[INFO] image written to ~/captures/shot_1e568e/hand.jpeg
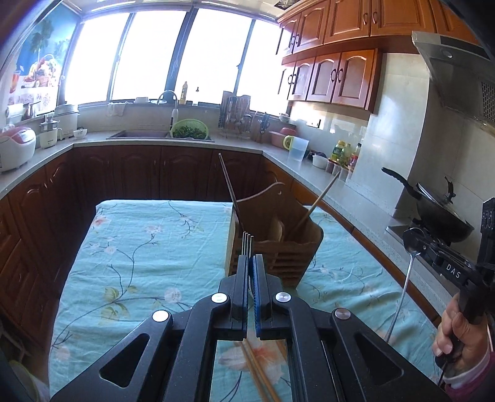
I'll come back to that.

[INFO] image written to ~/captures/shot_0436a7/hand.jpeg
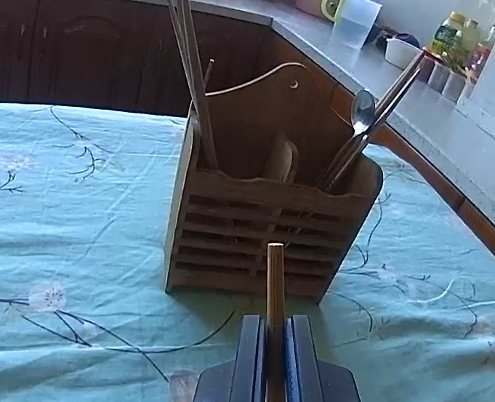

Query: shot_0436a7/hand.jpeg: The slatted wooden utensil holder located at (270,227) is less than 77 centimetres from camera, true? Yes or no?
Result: yes
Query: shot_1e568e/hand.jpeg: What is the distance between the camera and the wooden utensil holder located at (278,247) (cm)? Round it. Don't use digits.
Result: thirty-one centimetres
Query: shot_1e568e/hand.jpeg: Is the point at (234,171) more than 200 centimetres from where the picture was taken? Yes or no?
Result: no
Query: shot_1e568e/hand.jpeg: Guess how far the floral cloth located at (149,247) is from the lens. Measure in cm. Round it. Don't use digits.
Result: thirty-eight centimetres
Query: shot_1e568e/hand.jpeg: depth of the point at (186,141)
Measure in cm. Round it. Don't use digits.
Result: one hundred twenty-one centimetres
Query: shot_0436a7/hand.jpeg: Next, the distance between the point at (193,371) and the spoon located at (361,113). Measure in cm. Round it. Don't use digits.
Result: twenty-six centimetres
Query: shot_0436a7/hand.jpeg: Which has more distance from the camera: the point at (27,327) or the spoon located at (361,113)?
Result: the spoon located at (361,113)
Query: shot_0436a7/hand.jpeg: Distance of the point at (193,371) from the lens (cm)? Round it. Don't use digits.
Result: thirty-two centimetres
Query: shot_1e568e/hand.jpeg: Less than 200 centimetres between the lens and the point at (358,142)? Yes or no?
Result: yes
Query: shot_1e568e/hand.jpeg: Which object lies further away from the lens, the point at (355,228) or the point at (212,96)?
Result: the point at (212,96)
